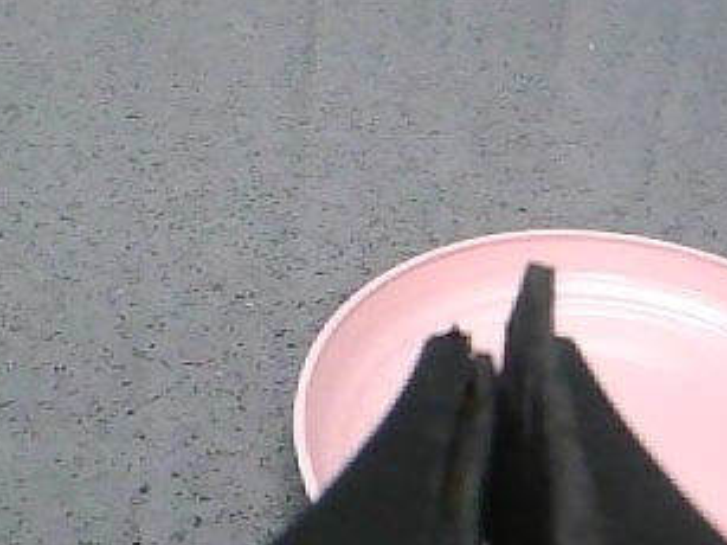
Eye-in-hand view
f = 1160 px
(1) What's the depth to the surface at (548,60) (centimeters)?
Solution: The surface at (548,60) sits about 61.2 cm away.
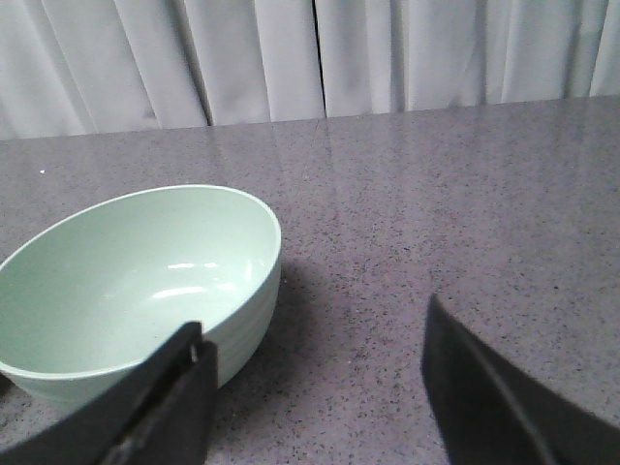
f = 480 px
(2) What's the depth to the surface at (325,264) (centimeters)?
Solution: The surface at (325,264) sits about 44.6 cm away.
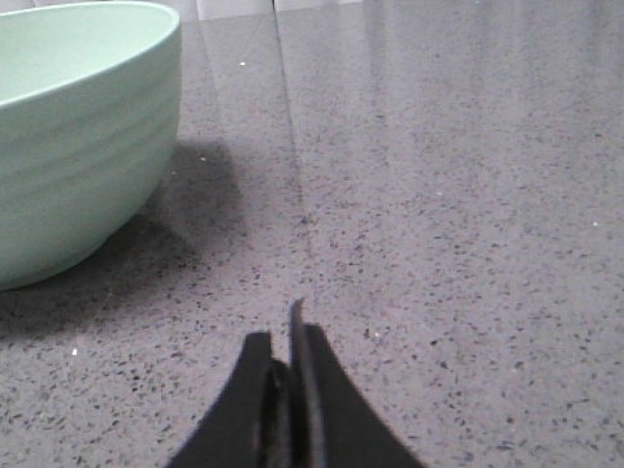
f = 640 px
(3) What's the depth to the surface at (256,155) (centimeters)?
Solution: The surface at (256,155) sits about 38.7 cm away.
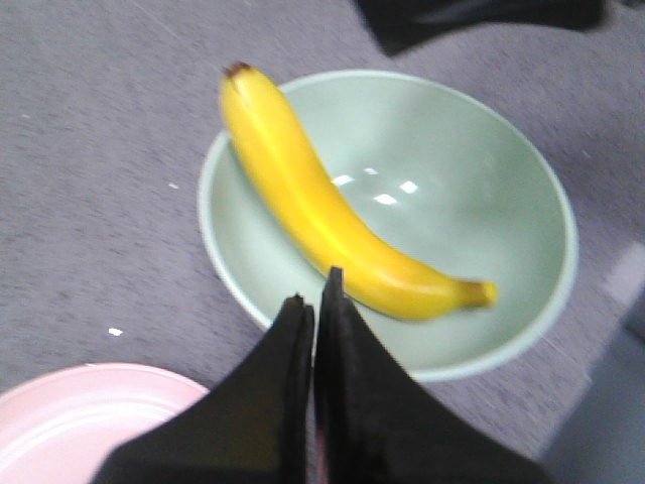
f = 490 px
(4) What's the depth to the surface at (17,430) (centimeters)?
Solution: The surface at (17,430) sits about 26.2 cm away.
